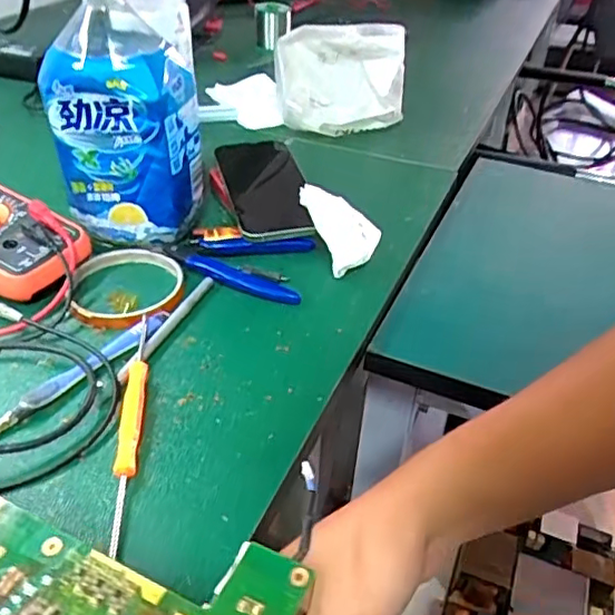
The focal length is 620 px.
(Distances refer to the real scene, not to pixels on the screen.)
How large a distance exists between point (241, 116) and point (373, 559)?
690 millimetres

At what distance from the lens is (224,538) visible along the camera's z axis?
31.0 cm

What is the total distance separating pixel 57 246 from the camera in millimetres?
445

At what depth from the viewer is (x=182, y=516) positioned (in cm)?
31.9

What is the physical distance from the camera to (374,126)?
27.36 inches

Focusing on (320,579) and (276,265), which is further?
(276,265)

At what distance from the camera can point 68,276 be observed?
42.8cm

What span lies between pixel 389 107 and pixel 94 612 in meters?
0.583

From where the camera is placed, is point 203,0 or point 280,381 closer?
point 280,381

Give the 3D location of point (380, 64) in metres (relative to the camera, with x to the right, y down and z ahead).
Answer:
(0.076, -0.255, 0.653)

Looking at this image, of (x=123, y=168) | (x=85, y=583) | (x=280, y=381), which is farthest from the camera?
(x=123, y=168)

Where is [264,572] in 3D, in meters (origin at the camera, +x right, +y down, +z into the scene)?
(-0.016, 0.101, 0.239)

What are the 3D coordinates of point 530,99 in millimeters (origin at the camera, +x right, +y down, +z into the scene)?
(938, -872, 2621)

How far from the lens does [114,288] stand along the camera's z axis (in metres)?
0.464

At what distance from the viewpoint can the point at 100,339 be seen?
16.71 inches

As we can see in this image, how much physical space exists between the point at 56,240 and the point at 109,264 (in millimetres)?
43

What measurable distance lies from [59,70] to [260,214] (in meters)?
0.220

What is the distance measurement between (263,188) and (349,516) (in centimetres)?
34.2

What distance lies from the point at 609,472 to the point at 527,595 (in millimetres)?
613

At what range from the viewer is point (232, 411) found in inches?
14.62

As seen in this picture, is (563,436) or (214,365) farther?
(214,365)

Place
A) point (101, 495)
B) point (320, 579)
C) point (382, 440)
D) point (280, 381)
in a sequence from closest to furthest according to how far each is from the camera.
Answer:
point (320, 579), point (101, 495), point (280, 381), point (382, 440)

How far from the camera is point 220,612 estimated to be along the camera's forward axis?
0.752ft
